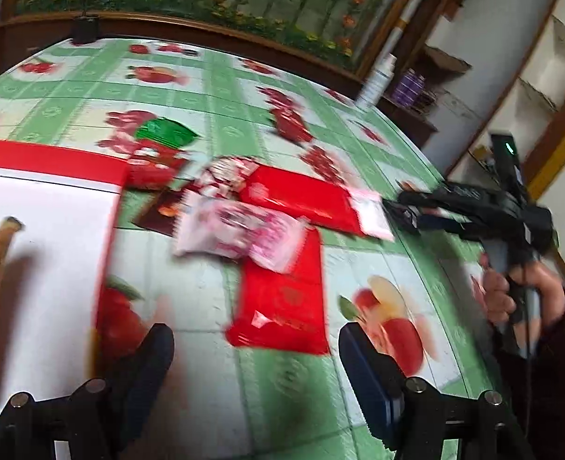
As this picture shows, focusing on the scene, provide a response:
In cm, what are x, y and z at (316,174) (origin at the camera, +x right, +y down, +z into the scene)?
(3.7, -6.0, 30.8)

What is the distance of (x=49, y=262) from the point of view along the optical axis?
0.382 ft

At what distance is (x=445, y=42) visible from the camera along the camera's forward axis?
1364 mm

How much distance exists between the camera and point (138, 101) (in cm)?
27.6

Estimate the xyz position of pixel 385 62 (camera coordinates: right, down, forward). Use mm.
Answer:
(265, -419, 600)

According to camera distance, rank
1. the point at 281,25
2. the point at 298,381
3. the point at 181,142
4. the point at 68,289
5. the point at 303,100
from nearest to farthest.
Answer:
the point at 68,289 < the point at 298,381 < the point at 181,142 < the point at 303,100 < the point at 281,25

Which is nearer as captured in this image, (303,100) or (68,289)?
(68,289)

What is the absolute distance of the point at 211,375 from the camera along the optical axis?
4.92 inches

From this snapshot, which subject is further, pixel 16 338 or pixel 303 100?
pixel 303 100

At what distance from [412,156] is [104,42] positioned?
2.264ft

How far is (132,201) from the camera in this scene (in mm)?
178

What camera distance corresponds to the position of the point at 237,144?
0.285 metres

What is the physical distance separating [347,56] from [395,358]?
154.5cm

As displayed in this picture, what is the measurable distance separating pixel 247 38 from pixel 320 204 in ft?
3.853

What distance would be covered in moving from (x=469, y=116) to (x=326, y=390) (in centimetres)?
183.0

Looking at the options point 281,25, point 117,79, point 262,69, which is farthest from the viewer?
point 281,25

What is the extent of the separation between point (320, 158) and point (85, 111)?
0.274 m

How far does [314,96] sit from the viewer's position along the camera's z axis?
0.560 metres

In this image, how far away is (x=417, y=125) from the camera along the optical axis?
1510mm

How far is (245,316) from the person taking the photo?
0.146m

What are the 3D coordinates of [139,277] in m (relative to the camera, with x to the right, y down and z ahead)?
(-0.079, 0.026, 0.144)

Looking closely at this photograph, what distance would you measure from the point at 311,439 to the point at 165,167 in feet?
0.612
